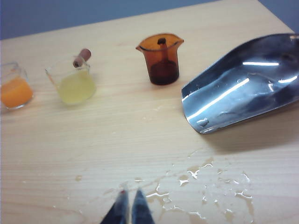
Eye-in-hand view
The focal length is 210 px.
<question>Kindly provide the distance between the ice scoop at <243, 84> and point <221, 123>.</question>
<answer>0.069 meters.</answer>
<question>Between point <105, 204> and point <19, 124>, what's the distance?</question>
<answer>0.215 meters.</answer>
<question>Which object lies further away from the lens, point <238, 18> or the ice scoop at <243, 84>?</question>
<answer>Point <238, 18>.</answer>
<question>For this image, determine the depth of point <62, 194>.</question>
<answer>0.221 meters.</answer>
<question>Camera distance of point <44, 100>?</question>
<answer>0.369 meters.</answer>
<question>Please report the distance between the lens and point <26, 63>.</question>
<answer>0.507 meters.</answer>
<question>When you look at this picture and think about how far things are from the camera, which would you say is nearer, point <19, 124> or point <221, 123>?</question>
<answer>Point <221, 123>.</answer>
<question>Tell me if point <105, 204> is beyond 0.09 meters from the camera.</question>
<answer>Yes.</answer>
